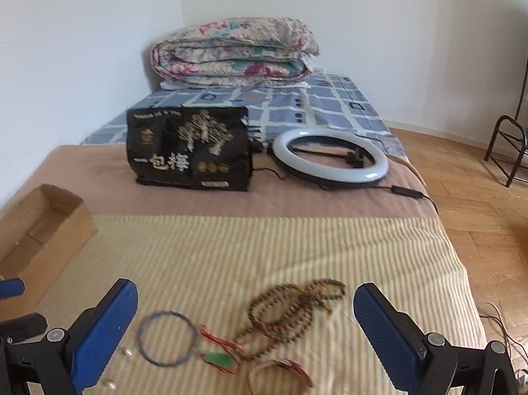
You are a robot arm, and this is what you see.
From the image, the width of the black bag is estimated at 14 cm.
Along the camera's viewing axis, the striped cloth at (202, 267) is 34 cm out.
